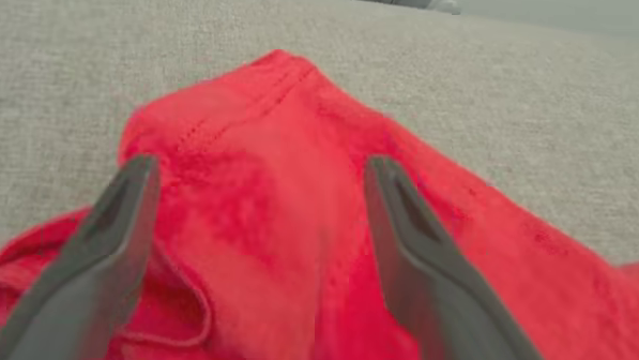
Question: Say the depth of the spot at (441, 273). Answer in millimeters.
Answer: That's 83 millimeters.

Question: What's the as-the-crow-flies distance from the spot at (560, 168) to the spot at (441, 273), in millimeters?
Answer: Approximately 158 millimeters.

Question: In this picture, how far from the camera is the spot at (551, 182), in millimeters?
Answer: Roughly 212 millimeters.

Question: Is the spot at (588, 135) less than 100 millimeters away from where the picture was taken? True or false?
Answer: False.

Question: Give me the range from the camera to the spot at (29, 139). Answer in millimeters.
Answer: About 149 millimeters from the camera.

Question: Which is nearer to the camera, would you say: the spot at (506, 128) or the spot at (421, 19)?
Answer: The closer one is the spot at (506, 128).

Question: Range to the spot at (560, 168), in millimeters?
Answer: Approximately 220 millimeters.

